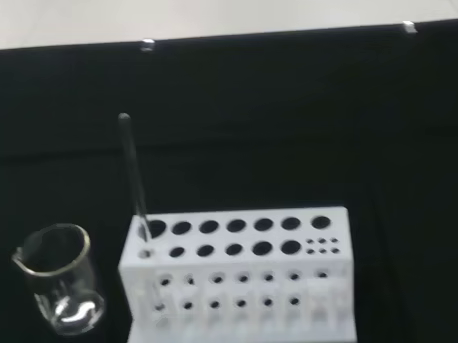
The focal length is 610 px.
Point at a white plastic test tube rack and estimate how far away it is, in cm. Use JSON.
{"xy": [241, 275], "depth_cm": 64.7}
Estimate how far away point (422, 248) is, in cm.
72.2
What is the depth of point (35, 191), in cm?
82.4
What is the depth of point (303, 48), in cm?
113.0
